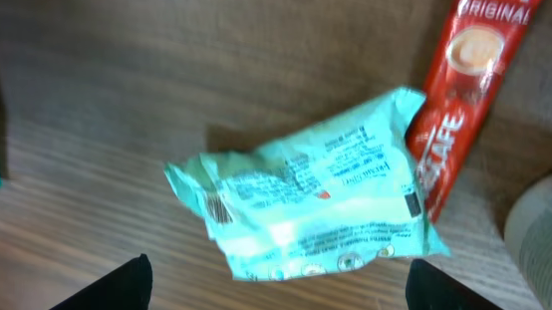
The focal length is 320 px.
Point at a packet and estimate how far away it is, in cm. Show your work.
Location: (307, 204)
Edges: (294, 134), (318, 273)
Size in pixels = √((318 − 294)² + (273 − 134)²) = 141 px
True size ≈ 6.7 cm
Distance = focal length × true size ÷ size in pixels = 320 × 6.7 ÷ 141 = 15.2 cm
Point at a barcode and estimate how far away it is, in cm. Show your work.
Location: (216, 209)
Edges: (209, 198), (225, 223)
Size in pixels = √((225 − 209)² + (223 − 198)²) = 30 px
True size ≈ 1.4 cm
Distance = focal length × true size ÷ size in pixels = 320 × 1.4 ÷ 30 = 14.9 cm
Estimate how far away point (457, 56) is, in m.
0.12
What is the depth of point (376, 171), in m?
0.13
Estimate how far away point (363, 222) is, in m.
0.14
